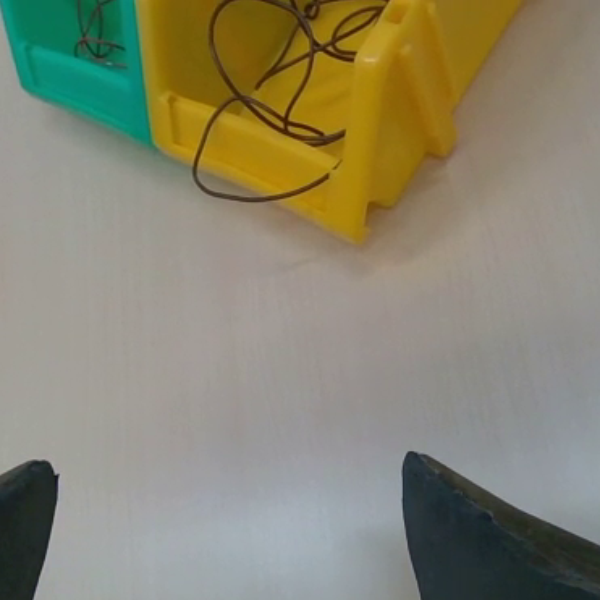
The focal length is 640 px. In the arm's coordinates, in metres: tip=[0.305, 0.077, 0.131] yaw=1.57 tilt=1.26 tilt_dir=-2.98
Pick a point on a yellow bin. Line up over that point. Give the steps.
Yellow bin: pixel (395, 96)
Going straight down, the gripper lands at: (376, 528)
Offset right in the image ≈ 0.039 m
Offset up in the image ≈ 0.137 m
Image right, in the arm's axes = (cos(yaw), sin(yaw)) = (cos(1.57), sin(1.57)) = (0.001, 1.000)
Image up, in the arm's axes = (-sin(yaw), cos(yaw)) = (-1.000, 0.001)
Move = offset right * image right + offset up * image up = 0.039 * (0.001, 1.000) + 0.137 * (-1.000, 0.001) = (-0.137, 0.039) m
Goal = tip + move = (0.305, 0.077) + (-0.137, 0.039) = (0.168, 0.116) m
Distance to move = sqrt((-0.137)^2 + 0.039^2) = 0.142 m
Lined up before the move (within 0.02 m)? 0.142 >= 0.02, so no
